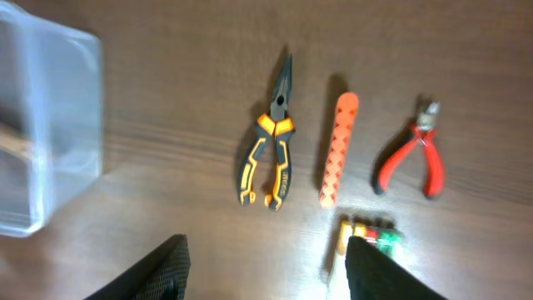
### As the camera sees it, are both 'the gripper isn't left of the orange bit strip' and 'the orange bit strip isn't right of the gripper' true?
no

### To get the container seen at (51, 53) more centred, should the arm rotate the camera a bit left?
yes

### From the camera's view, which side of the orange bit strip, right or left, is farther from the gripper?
right

